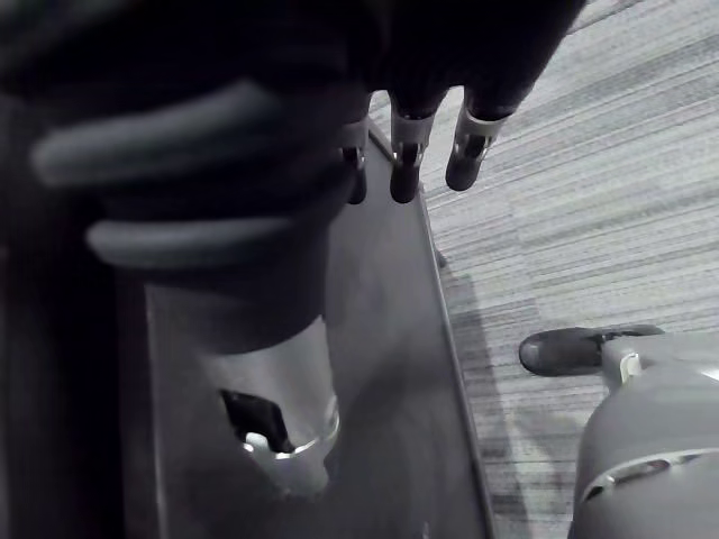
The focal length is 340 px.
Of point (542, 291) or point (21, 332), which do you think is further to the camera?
point (542, 291)

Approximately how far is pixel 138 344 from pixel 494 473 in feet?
2.04

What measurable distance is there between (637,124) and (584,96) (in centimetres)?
10.0

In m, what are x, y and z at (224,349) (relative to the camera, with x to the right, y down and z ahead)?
(-0.023, 0.012, 0.062)

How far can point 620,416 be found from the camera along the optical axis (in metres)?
0.16

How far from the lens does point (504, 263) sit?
59.9 centimetres

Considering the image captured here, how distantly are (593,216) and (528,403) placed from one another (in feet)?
1.05

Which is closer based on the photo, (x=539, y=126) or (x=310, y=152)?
(x=310, y=152)

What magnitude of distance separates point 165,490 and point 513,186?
0.67m

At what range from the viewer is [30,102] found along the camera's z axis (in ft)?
0.14

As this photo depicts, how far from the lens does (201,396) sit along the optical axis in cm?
8.7

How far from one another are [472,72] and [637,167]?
633 mm

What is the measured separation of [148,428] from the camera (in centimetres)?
7.5

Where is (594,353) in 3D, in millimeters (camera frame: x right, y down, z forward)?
(337, 98, 466)

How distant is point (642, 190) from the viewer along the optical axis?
0.52 m

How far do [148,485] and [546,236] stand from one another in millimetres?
641

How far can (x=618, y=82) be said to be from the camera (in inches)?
22.25

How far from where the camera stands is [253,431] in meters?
0.07

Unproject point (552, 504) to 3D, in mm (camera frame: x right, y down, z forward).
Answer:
(303, 334, 504)

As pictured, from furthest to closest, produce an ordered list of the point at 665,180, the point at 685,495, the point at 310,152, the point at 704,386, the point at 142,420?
the point at 665,180 > the point at 704,386 > the point at 685,495 > the point at 142,420 > the point at 310,152

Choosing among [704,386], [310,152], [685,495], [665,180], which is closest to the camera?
[310,152]

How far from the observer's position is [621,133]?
550 mm
